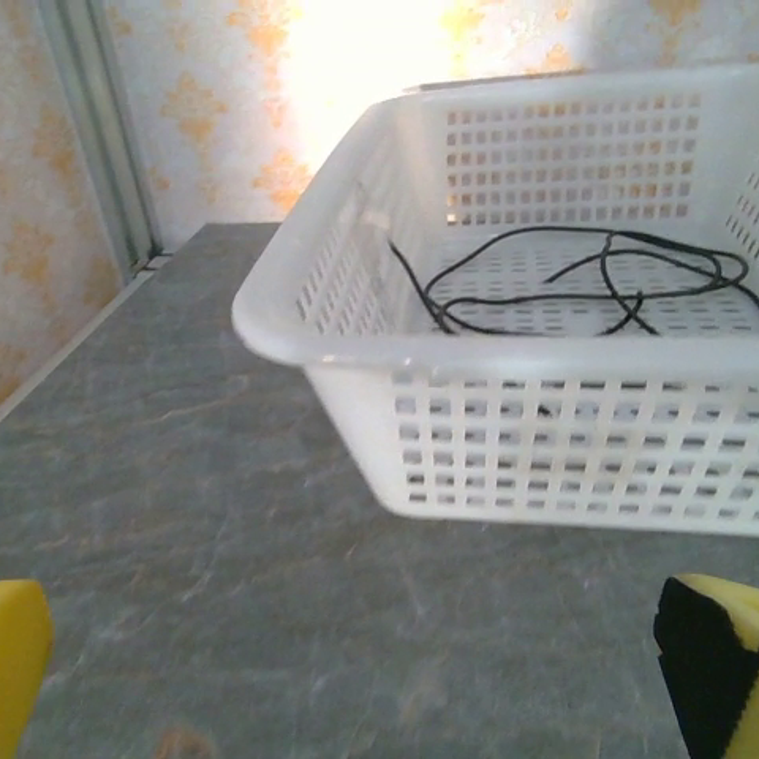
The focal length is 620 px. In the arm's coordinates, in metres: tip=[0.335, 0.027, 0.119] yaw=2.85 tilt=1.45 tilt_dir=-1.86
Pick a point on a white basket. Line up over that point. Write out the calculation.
White basket: pixel (713, 426)
Going straight down, the gripper lands: below the picture
Error right in the picture ≈ 0.102 m
Error up in the picture ≈ 0.081 m
Picture right, in the arm's axes = (cos(yaw), sin(yaw)) = (cos(2.85), sin(2.85)) = (-0.958, 0.287)
Picture up, in the arm's axes = (-sin(yaw), cos(yaw)) = (-0.287, -0.958)
Move = error right × picture right + error up × picture up = 0.102 × (-0.958, 0.287) + 0.081 × (-0.287, -0.958) = (-0.121, -0.048) m
Goal = tip + move = (0.335, 0.027) + (-0.121, -0.048) = (0.214, -0.021) m
Length of the move = √((-0.121)² + (-0.048)²) = 0.130 m
Lined up already (within 0.02 m)? 0.130 ≥ 0.02, so no
